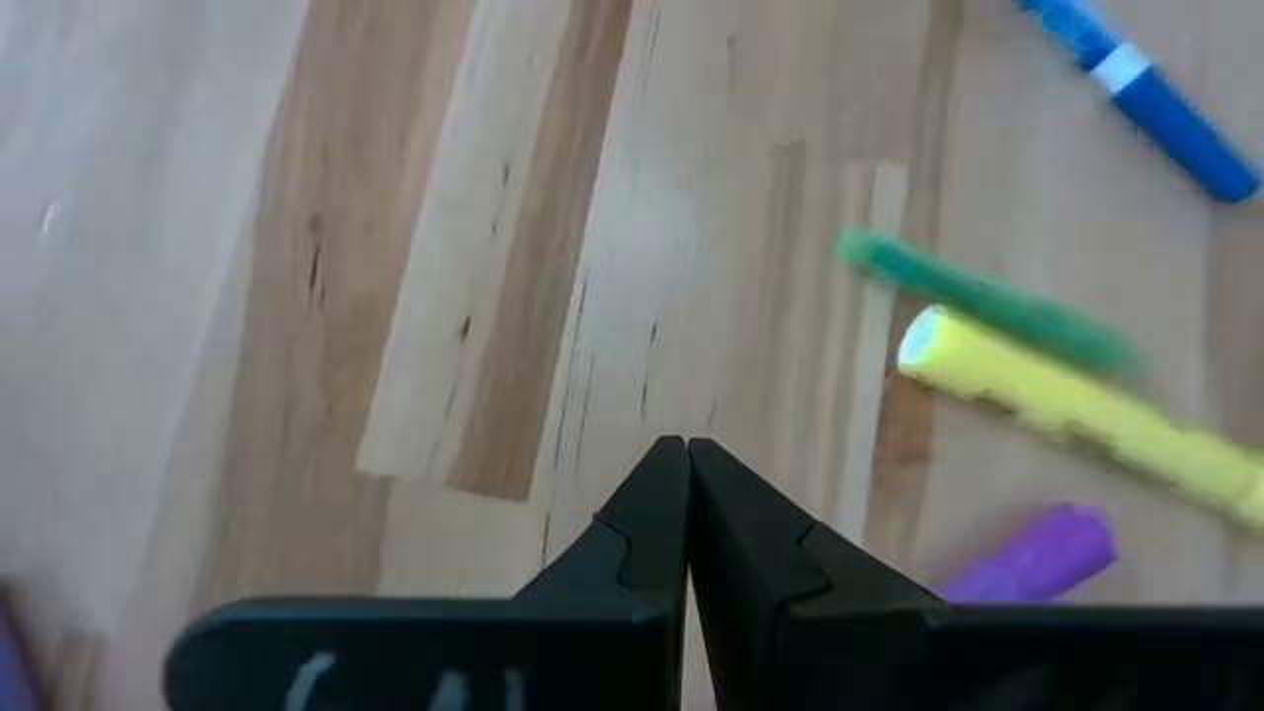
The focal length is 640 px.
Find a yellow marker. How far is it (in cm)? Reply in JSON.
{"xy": [1075, 411], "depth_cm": 15.9}
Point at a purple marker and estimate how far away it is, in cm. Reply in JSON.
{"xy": [1027, 559], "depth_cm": 15.6}
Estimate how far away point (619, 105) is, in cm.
18.0
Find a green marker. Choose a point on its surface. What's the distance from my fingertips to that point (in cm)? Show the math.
Where the fingertips would meet: pixel (696, 474), depth ≈ 11.0 cm
Green marker: pixel (984, 315), depth ≈ 17.6 cm
Forward = object depth - fingertip depth = 17.6 - 11.0 = 6.6 cm
Right of the fingertips ≈ 8.6 cm
Down from the fingertips ≈ -3.2 cm
Straight-line distance = sqrt(forward^2 + right^2 + down^2) = sqrt(6.6^2 + 8.6^2 + (-3.2)^2) = 11.3 cm
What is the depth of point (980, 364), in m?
0.16
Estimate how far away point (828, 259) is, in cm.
17.8
